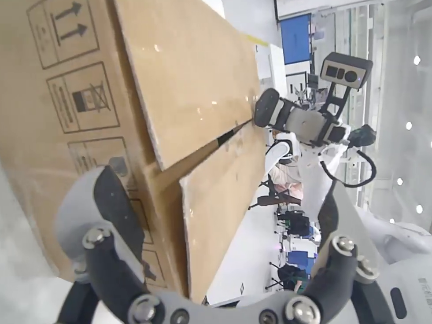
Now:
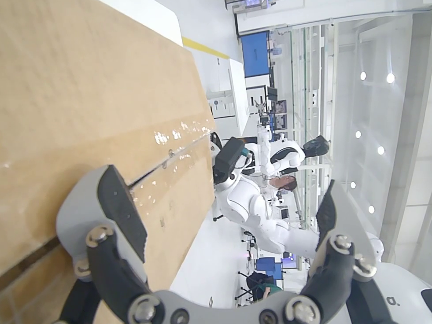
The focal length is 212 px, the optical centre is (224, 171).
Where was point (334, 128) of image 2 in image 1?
[381, 118]
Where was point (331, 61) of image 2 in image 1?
[380, 45]
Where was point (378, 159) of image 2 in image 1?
[430, 153]
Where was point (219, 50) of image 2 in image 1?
[257, 37]
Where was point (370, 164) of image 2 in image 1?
[421, 159]
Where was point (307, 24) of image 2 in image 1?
[353, 5]
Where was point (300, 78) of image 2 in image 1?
hidden
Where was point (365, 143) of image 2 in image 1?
[416, 135]
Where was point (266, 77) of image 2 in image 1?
[307, 63]
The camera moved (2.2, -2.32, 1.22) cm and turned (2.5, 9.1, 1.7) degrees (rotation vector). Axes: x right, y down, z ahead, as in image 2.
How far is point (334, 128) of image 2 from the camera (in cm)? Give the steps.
Match in image 1: (381, 118)
Lens distortion: too large to triangulate
Depth by eye ≈ 818.1 cm
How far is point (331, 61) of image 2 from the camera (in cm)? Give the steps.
Match in image 1: (380, 45)
Lens distortion: too large to triangulate
Depth by eye ≈ 742.6 cm
